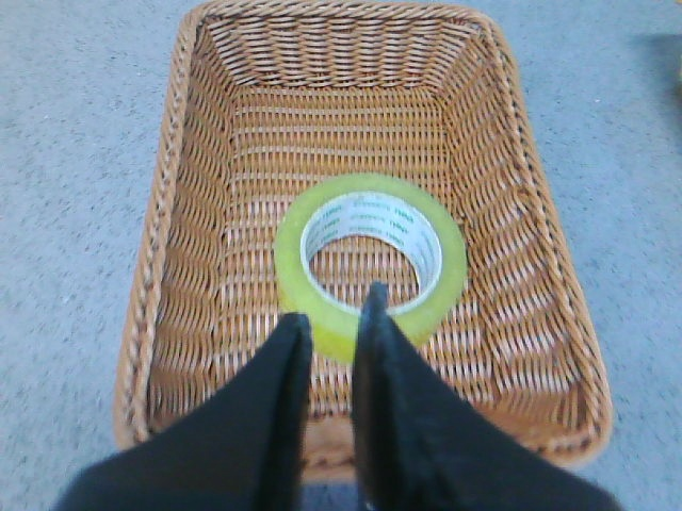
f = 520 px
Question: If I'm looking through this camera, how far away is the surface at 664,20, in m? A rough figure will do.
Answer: 0.55 m

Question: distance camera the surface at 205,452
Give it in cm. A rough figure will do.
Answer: 6 cm

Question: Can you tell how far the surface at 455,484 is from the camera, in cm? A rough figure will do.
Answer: 6 cm

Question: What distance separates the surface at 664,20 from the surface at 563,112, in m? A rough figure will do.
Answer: 0.20 m

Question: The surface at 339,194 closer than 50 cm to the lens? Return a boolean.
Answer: true

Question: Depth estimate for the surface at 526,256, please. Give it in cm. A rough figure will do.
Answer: 32 cm

